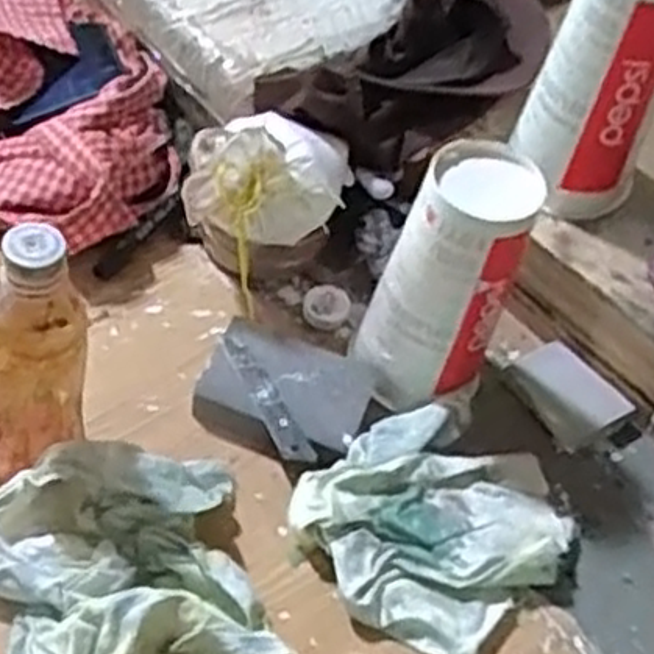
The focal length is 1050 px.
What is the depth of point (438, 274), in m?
0.581
